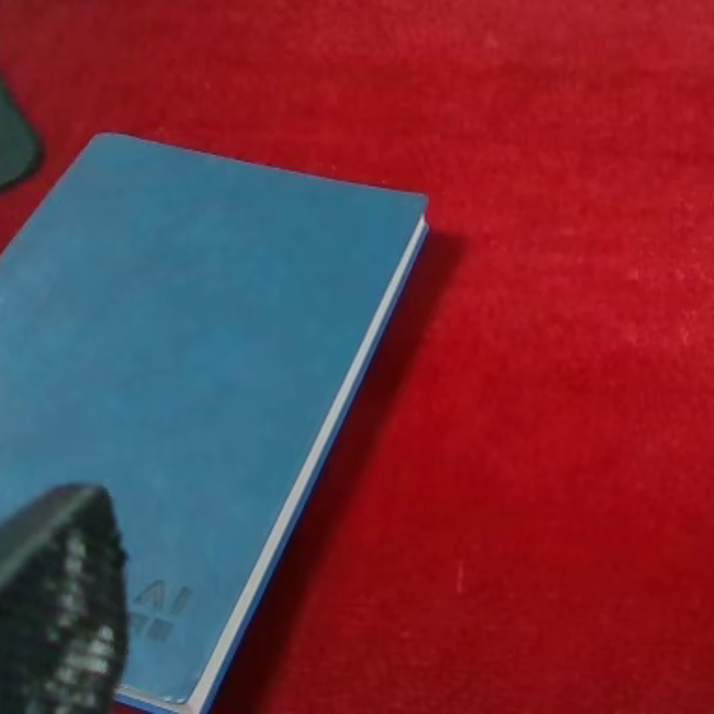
my fingertips and the notebook at (166, 342): how far apart?

approximately 33.0 cm

